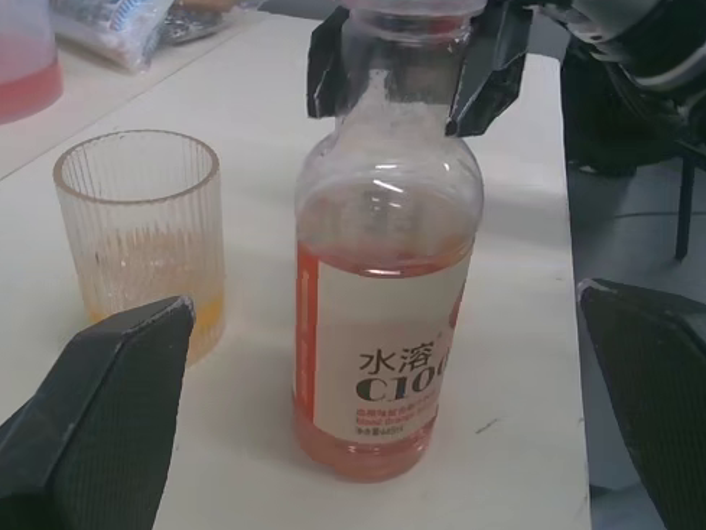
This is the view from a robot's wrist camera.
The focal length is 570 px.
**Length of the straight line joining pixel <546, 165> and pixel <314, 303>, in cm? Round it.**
34 centimeters

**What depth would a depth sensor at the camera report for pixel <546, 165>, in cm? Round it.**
47 centimeters

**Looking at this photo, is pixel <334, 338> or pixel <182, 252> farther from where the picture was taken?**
pixel <182, 252>

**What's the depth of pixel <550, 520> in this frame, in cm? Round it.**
23 centimeters

